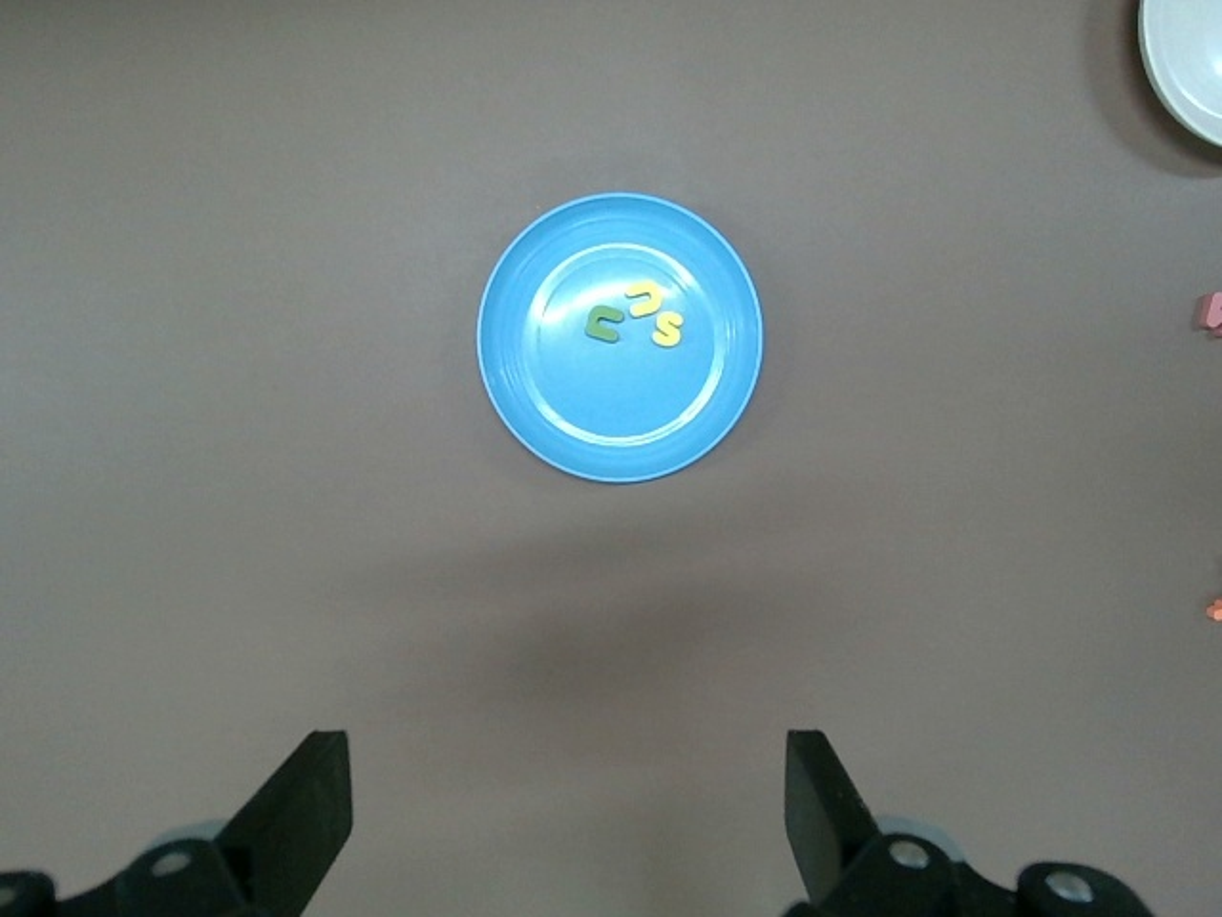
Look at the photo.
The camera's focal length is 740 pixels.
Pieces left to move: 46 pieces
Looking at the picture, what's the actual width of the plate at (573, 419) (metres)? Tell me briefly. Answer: Best guess: 0.199 metres.
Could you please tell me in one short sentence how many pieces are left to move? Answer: There are 46 pieces left to move.
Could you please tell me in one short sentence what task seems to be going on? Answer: The gripper seems to be sorting or moving small letter-shaped pieces onto or off a plate.
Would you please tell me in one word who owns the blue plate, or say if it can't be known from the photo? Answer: Unknown
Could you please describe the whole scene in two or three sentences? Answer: A round blue plate holding three small letter-shaped pieces, one green and two yellow, sits on a plain greyish-brown surface. Part of a white dish is visible in the top right corner, and small pink and orange pieces peek in at the right edge. Two dark gripper fingers reach in from the bottom of the view.
